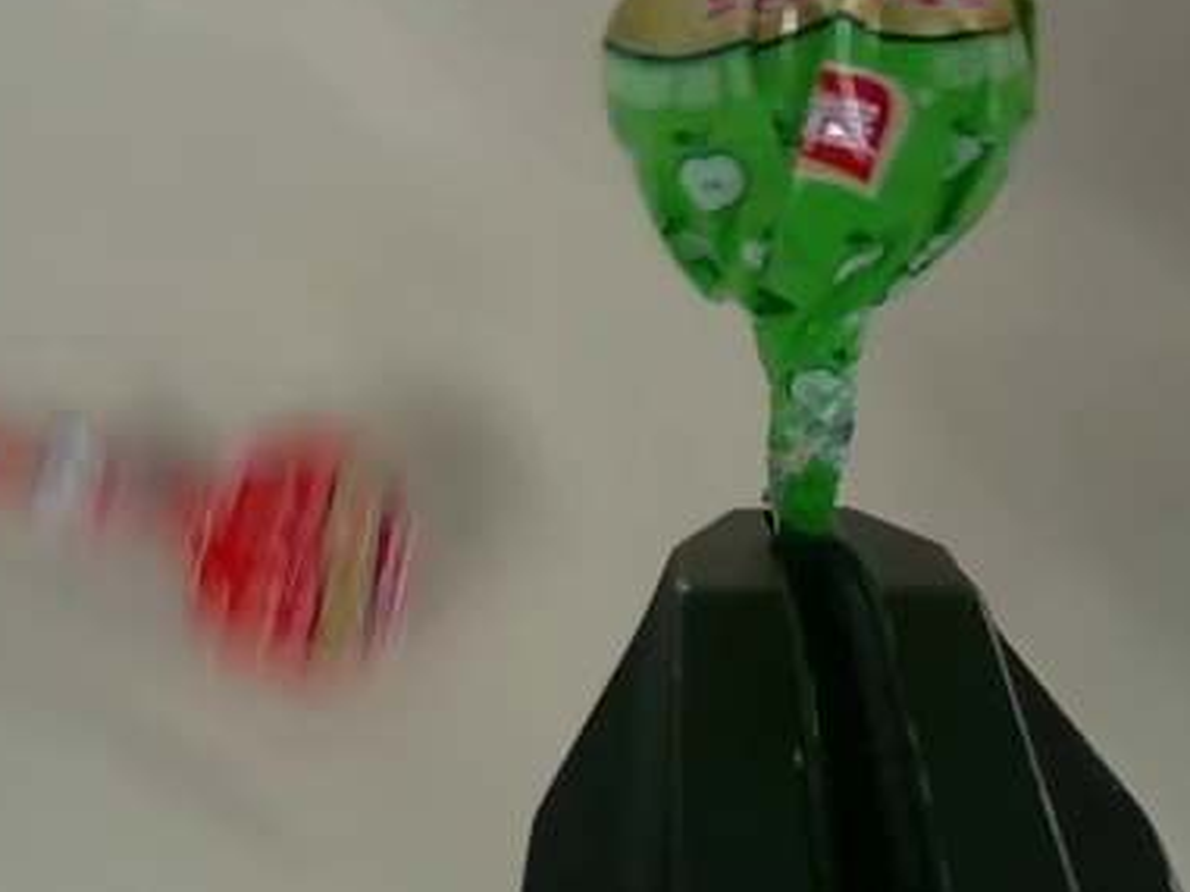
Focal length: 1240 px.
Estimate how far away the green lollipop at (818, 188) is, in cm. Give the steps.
Physical size ≈ 2.9 cm
Edge pixels: (603, 75), (943, 255)
Size in pixels = √((943 - 603)² + (255 - 75)²) = 385 px
Depth = focal length × physical size / size in pixels = 1240 × 2.9 / 385 = 9.3 cm
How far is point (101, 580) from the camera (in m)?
0.184
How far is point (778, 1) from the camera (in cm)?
8.8
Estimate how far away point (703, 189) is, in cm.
9.0
